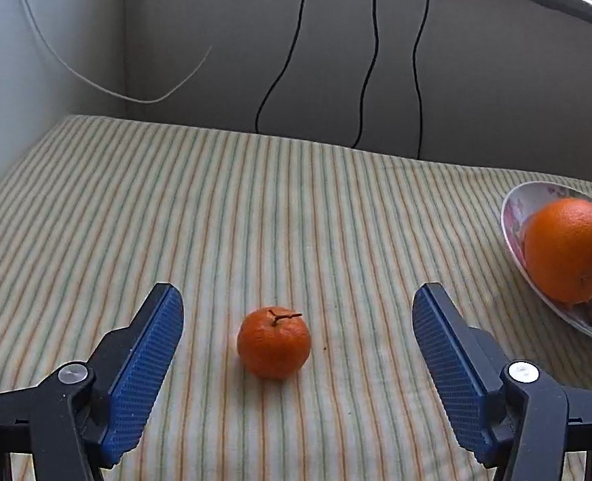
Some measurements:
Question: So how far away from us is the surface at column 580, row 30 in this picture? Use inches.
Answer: about 16.6 inches

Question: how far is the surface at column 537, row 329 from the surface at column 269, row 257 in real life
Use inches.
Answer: about 7.6 inches

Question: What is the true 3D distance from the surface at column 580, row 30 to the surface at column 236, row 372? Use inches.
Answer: about 23.1 inches

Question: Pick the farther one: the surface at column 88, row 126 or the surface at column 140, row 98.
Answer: the surface at column 140, row 98

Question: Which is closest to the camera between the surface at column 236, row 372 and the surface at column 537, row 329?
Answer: the surface at column 236, row 372

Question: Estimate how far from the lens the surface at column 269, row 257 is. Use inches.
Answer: about 10.7 inches

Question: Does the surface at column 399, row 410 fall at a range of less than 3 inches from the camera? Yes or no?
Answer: no

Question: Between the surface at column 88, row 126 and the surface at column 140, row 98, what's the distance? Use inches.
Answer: about 7.9 inches

